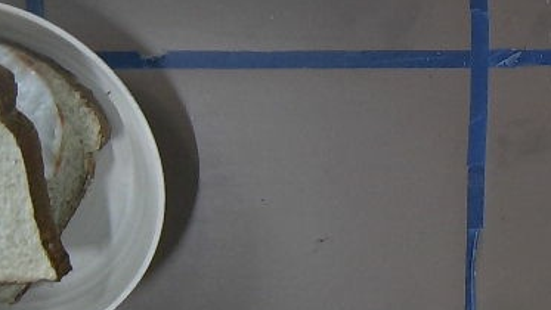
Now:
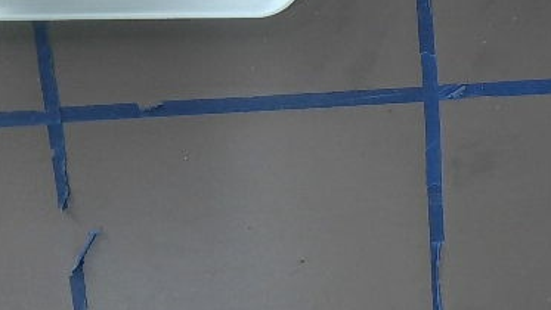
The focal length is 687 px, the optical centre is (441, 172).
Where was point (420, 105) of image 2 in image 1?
[466, 72]
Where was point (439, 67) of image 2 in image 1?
[492, 28]
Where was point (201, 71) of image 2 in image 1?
[212, 18]
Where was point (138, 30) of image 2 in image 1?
out of view
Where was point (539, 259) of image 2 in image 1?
out of view
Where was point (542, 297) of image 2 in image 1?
out of view
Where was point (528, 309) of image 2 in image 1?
out of view
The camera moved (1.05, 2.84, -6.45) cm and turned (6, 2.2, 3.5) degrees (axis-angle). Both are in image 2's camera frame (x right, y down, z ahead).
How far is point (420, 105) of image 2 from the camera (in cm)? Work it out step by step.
Same point in image 1: (466, 72)
Lens distortion: small
Corrected for the turn = (466, 72) rotated by (-6, -2.2, -3.5) degrees = (436, 144)
Parallax in y = 144 - 105 = 39 px
Pixels from centre = 144 - 172 = -28 px
Depth = (focal length * move down - pixels from centre * move ahead) / parallax = (687 * 2.84 - (-28) * (-6.45)) / 39 = (1951.08 - 180.6) / 39 = 1770.48 / 39 = 45.4 cm
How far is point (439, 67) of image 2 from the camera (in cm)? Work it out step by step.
Same point in image 1: (492, 28)
Lens distortion: small
Corrected for the turn = (492, 28) rotated by (-6, -2.2, -3.5) degrees = (458, 100)
Parallax in y = 100 - 67 = 33 px
Pixels from centre = 100 - 172 = -72 px
Depth = (focal length * move down - pixels from centre * move ahead) / parallax = (687 * 2.84 - (-72) * (-6.45)) / 33 = (1951.08 - 464.4) / 33 = 1486.68 / 33 = 45.1 cm
